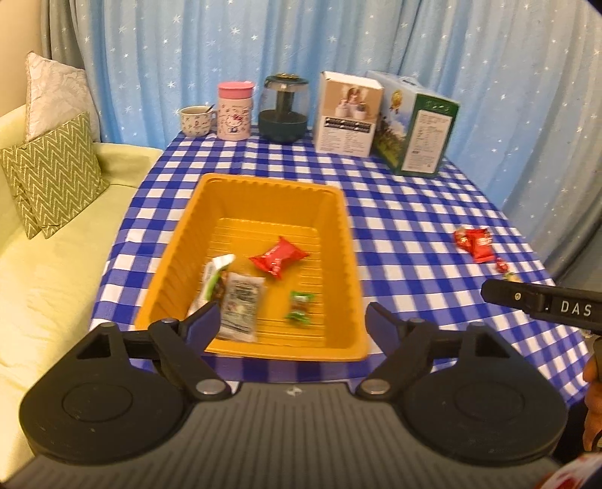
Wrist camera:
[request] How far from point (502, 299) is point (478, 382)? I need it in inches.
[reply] Just about 6.0 inches.
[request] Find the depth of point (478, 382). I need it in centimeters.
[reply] Estimated at 5.2 centimeters.
